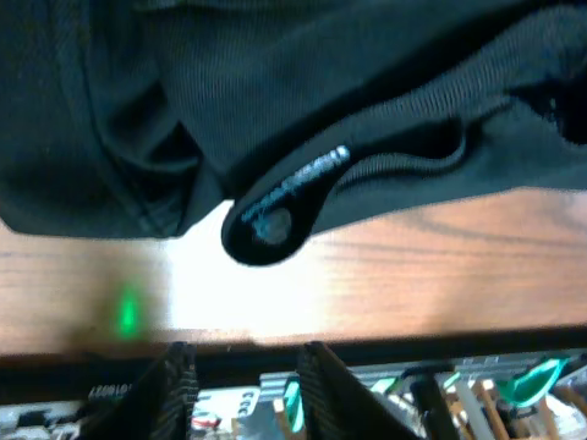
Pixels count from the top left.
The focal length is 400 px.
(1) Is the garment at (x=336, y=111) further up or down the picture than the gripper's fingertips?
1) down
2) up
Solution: 2)
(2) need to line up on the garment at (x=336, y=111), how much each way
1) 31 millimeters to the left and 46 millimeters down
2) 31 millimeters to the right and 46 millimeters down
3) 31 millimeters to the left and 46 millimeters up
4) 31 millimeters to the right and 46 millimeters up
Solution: 4)
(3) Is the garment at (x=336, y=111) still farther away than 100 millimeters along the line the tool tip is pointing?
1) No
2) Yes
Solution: 1)
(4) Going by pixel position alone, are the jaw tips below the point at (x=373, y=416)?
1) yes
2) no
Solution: 2)
